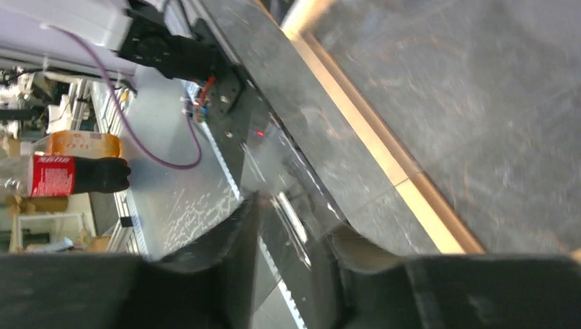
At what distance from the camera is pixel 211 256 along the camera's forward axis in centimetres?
7.4

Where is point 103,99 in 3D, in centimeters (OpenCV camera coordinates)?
(-58.1, -20.3, 95.1)

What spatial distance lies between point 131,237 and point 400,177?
694 millimetres

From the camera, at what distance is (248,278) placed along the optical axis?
97 millimetres

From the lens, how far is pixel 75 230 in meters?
3.912

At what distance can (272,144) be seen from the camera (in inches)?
15.50

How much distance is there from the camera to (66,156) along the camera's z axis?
26.42 inches

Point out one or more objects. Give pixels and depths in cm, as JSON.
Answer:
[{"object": "cola bottle", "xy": [75, 175], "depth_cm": 66.6}]

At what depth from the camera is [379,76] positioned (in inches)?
11.47

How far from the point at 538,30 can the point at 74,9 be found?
0.432 m

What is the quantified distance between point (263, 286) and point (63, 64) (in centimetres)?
64.9

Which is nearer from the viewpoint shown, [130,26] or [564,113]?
[564,113]

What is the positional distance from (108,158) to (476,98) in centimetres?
76.7

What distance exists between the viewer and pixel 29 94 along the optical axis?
1101 millimetres

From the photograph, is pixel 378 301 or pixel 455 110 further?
pixel 455 110

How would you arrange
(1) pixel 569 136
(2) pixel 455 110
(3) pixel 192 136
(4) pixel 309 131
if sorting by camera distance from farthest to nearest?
(3) pixel 192 136
(4) pixel 309 131
(2) pixel 455 110
(1) pixel 569 136

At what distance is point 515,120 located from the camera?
217mm

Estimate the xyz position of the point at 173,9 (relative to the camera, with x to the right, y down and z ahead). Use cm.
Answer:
(-23.0, -30.5, 60.2)
